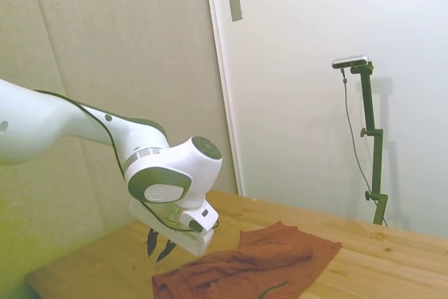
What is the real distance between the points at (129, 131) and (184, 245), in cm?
27.9
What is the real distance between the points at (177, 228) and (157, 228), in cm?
5.0
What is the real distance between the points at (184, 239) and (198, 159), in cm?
21.9
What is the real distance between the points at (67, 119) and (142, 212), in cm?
28.8
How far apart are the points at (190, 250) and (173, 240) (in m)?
0.044
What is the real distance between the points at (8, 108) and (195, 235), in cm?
41.7
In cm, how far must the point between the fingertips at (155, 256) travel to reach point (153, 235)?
7.5
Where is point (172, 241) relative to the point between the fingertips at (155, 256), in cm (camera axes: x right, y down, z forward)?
5.4, -5.1, -5.1
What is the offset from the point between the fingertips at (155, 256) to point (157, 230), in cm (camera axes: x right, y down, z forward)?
2.4, -7.8, -5.9
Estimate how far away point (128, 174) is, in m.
0.545
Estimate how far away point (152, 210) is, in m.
0.688
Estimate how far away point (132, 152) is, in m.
0.566
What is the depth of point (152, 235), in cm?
72.3
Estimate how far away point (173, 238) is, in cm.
69.5
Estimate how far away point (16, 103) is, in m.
0.389
